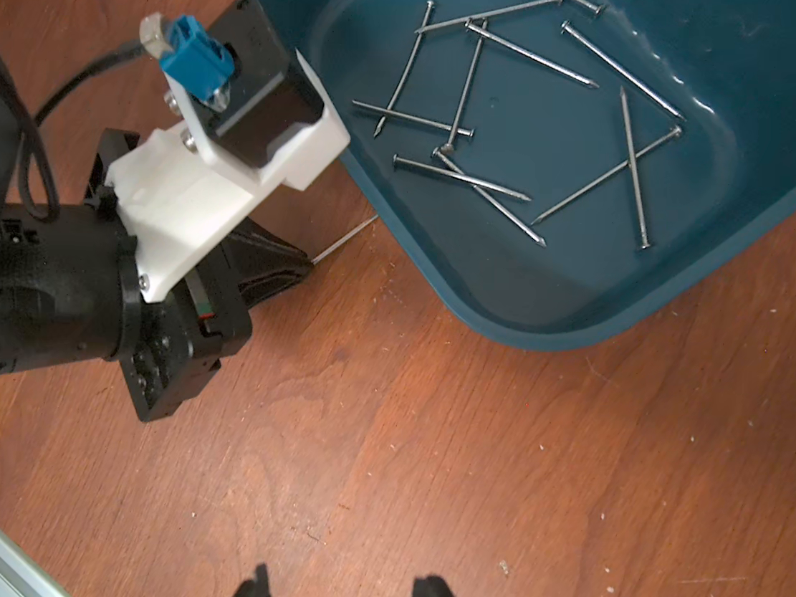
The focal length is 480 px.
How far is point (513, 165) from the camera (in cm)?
24.7
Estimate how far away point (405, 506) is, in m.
0.250
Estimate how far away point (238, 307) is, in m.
0.190
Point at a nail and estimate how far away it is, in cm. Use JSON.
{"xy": [566, 26], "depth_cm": 24.4}
